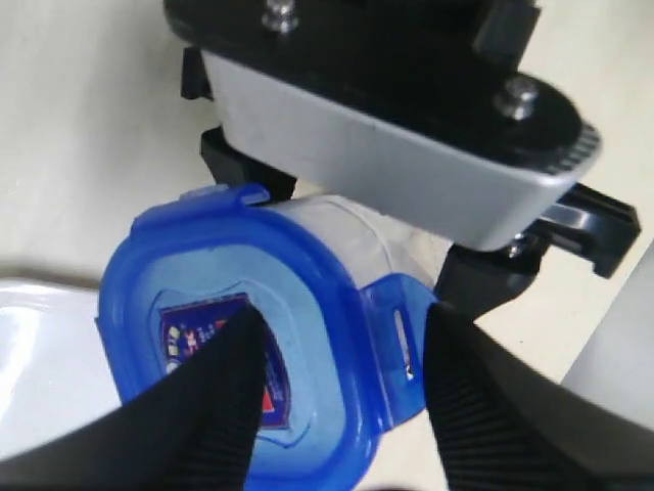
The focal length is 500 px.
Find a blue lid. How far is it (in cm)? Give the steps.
Position in the image: (202, 255)
Edge pixels: (114, 253), (396, 424)
Span in the image = sqrt((396 - 114)^2 + (424 - 253)^2) = 330 px
Real span: about 8.4 cm
Distance from the camera = focal length * real span / span in the image = 500 * 8.4 / 330 = 12.7 cm
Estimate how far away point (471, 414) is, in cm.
8.4
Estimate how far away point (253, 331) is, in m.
0.10
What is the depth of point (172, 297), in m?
0.13
